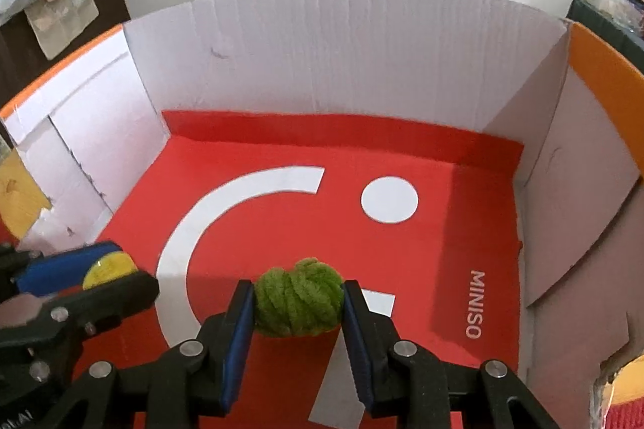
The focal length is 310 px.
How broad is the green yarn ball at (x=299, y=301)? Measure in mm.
roughly 31 millimetres

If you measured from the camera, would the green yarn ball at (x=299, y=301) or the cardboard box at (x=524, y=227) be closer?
It's the green yarn ball.

